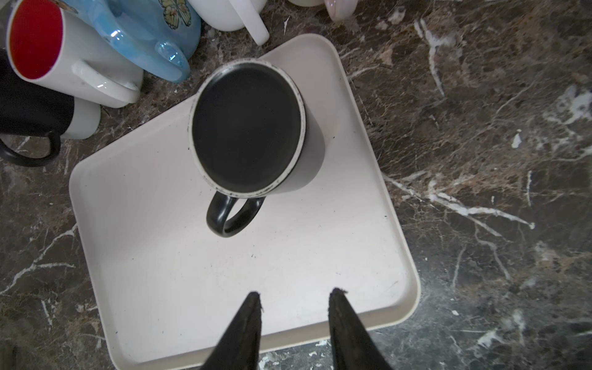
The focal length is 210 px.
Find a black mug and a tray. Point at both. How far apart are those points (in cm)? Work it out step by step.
Black mug: at (256, 135), depth: about 12.5 cm
Tray: at (173, 278), depth: about 25.5 cm
Offset in the image plane: about 18.6 cm
Depth offset = 25.5 - 12.5 = 13.0 cm
Straight-line distance = sqrt(offset in the image plane^2 + depth offset^2) = sqrt(18.6^2 + 13.0^2) = 22.7 cm
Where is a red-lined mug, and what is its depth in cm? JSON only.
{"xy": [60, 55], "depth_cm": 18.9}
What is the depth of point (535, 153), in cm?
17.1
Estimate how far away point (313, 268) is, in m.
0.213
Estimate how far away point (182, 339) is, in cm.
25.2
